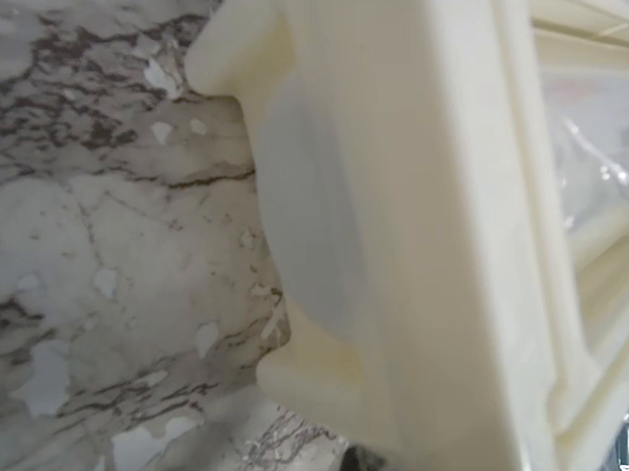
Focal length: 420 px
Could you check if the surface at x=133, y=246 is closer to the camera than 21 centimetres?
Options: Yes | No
Yes

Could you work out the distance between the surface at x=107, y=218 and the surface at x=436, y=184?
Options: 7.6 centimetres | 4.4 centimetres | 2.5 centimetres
7.6 centimetres

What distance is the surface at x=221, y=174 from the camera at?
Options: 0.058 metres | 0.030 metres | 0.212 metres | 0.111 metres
0.111 metres

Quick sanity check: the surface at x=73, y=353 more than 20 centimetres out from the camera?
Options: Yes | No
No

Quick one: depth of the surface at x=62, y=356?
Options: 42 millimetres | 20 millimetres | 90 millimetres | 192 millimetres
90 millimetres

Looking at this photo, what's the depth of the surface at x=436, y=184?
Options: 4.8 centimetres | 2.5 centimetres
4.8 centimetres

